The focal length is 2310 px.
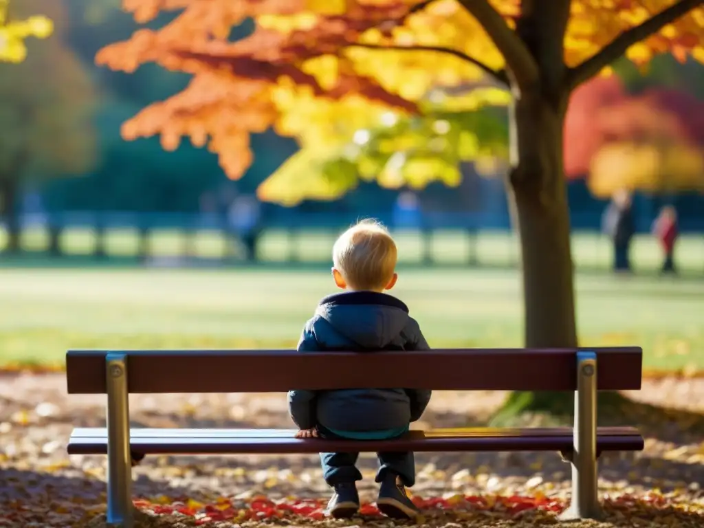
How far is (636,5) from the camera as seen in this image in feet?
53.8

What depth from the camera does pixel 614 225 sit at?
5384 cm

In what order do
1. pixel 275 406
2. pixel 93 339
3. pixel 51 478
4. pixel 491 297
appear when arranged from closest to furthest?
1. pixel 51 478
2. pixel 275 406
3. pixel 93 339
4. pixel 491 297

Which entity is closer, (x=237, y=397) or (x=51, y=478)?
(x=51, y=478)

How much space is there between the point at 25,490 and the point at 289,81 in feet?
17.5

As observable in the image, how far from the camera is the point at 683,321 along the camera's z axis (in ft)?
111

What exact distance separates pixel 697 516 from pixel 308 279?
42214 mm

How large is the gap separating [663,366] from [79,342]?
7.91 meters

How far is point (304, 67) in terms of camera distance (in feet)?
62.2

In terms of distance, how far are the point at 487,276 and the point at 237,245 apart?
1839 centimetres

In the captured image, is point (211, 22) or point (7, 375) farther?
point (7, 375)

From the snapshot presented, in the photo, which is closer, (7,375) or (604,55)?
(604,55)

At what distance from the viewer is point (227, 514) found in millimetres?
9711

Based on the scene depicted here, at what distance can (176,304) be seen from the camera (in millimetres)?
40000

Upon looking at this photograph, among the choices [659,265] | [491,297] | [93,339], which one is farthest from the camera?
[659,265]

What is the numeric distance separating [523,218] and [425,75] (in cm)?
604

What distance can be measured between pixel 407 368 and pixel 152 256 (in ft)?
200

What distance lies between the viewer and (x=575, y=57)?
1820cm

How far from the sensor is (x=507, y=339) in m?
28.7

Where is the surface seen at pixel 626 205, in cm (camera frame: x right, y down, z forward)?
(631, -134, 5322)

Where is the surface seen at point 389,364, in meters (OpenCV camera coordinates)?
(0.14, 0.37, 8.47)

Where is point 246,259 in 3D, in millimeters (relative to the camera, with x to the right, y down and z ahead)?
(-3103, -131, 68062)

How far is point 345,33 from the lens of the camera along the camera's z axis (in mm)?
16281
